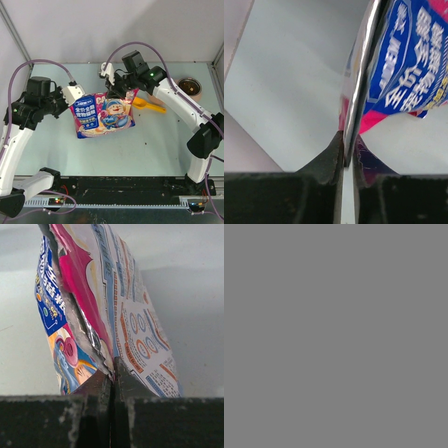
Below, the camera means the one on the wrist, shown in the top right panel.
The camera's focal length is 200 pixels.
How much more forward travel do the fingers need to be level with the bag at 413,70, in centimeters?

Approximately 4 centimeters.

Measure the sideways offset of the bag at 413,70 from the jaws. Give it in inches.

Approximately 2 inches right.

